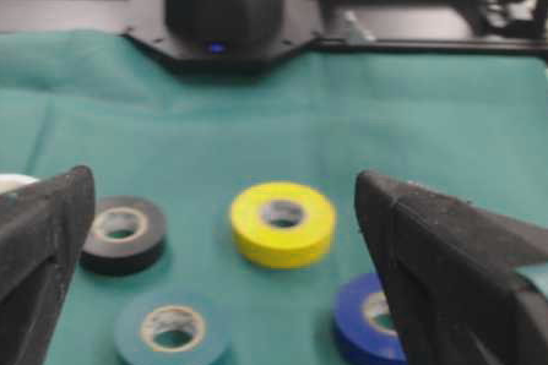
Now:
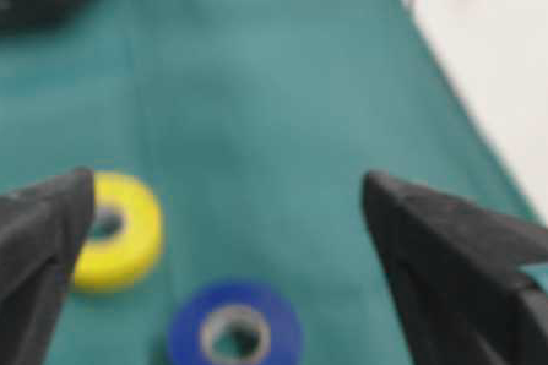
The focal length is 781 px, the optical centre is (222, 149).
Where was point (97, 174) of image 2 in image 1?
[280, 184]
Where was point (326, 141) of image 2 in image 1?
[483, 191]
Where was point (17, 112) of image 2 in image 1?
[217, 131]
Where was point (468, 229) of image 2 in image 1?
on the gripper
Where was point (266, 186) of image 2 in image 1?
hidden
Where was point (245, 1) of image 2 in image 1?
[417, 82]
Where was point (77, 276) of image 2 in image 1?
[261, 247]
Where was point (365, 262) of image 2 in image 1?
hidden
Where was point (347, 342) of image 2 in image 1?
hidden
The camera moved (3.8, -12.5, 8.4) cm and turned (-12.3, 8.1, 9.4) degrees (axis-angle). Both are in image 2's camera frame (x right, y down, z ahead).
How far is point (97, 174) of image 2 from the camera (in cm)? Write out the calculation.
In image 1: (280, 184)
Lens distortion: small
Without the rotation = (280, 184) rotated by (12.3, -8.1, -9.4) degrees = (161, 15)
Parallax in y = 15 - 174 = -159 px
Pixels from centre = 15 - 149 = -134 px
Depth = (focal length * move down - pixels from centre * move ahead) / parallax = (781 * (-12.5) - (-134) * 8.4) / (-159) = (-9762.5 - (-1125.6)) / (-159) = -8636.9 / (-159) = 54.3 cm
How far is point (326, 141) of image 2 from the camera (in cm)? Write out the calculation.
In image 1: (483, 191)
Lens distortion: small
Without the rotation = (483, 191) rotated by (12.3, -8.1, -9.4) degrees = (358, -10)
Parallax in y = -10 - 141 = -151 px
Pixels from centre = -10 - 149 = -159 px
Depth = (focal length * move down - pixels from centre * move ahead) / parallax = (781 * (-12.5) - (-159) * 8.4) / (-151) = (-9762.5 - (-1335.6)) / (-151) = -8426.9 / (-151) = 55.8 cm
